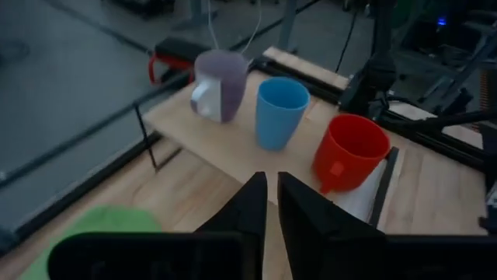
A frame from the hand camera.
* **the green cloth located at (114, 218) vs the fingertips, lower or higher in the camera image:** Lower
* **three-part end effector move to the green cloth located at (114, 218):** Left by 25cm, down by 23cm, forward by 28cm
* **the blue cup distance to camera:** 40cm
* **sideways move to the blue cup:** Right by 4cm
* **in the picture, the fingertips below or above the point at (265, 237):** Above
